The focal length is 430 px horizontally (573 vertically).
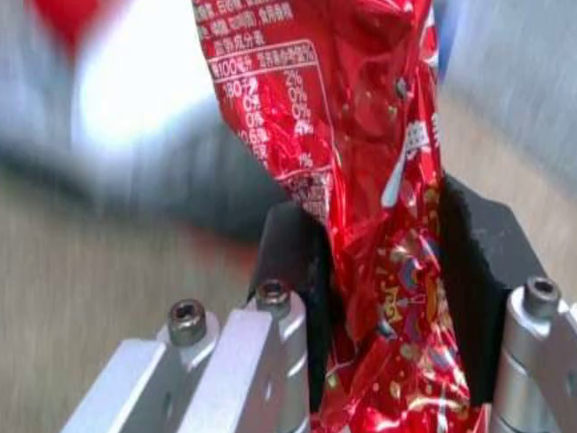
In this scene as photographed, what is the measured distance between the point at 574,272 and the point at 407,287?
1.757ft

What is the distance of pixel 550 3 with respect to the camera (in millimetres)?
679

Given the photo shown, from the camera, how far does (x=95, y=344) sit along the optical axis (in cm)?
41.2

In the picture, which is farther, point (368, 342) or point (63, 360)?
point (63, 360)

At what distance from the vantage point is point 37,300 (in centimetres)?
41.5

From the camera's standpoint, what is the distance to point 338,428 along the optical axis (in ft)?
0.38

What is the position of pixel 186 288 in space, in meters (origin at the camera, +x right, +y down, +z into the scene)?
(-0.097, 0.052, 0.439)

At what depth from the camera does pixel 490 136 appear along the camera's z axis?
0.56m

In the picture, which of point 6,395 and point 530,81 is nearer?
point 6,395

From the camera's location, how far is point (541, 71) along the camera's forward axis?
62.5 cm

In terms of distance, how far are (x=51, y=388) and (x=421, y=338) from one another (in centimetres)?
37.8

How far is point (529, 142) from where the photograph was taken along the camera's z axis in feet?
1.89

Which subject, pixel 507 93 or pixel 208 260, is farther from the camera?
pixel 507 93

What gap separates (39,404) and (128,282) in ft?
0.33

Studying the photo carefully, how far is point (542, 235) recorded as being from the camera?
20.87 inches

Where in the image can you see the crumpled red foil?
[359, 180]

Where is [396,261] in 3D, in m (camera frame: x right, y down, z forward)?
(0.028, 0.009, 0.109)

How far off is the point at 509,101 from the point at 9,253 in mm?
614
